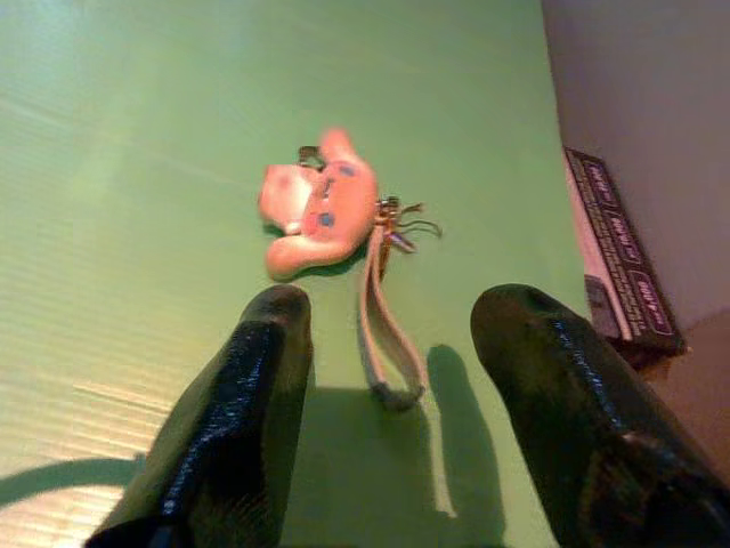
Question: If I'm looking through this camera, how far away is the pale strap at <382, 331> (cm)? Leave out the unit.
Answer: 13.9

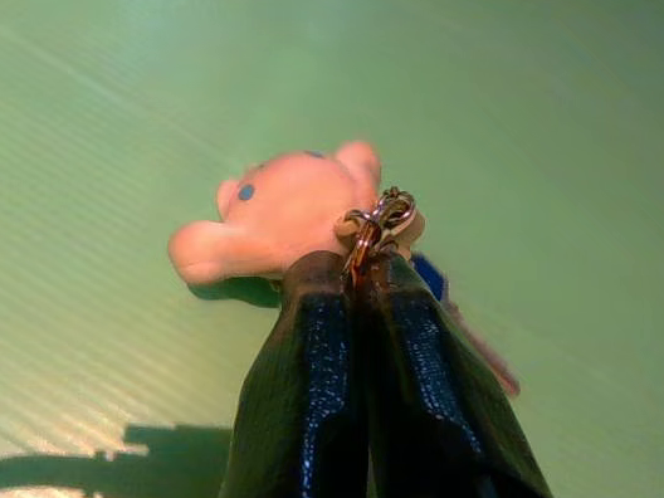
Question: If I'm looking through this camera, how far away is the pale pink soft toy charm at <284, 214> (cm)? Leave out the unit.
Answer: 11.6

